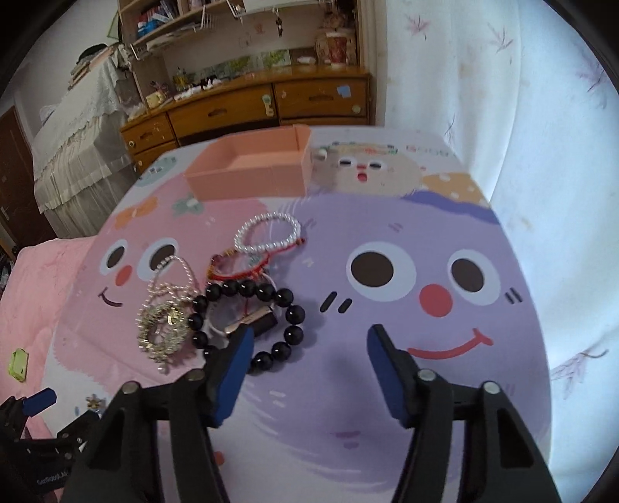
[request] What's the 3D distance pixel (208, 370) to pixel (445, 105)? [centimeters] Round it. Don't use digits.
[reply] fifty-five centimetres
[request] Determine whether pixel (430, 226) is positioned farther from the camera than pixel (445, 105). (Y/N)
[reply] N
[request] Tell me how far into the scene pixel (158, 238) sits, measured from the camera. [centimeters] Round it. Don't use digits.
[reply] twenty-eight centimetres
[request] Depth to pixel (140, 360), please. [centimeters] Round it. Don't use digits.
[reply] eighteen centimetres
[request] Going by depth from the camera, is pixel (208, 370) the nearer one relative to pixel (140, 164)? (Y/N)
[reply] Y
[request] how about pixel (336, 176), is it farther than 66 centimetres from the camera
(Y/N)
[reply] N
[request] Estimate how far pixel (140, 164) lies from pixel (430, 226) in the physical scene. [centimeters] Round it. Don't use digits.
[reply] one hundred thirty-six centimetres
